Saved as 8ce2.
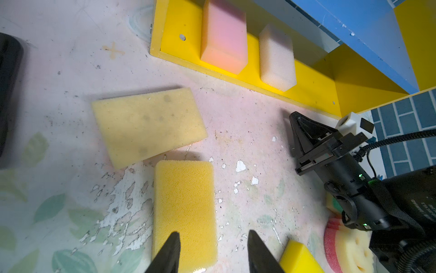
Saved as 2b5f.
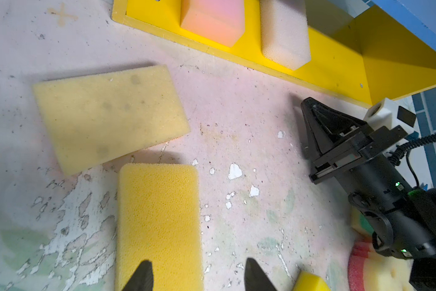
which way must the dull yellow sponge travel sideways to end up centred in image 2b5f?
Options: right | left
right
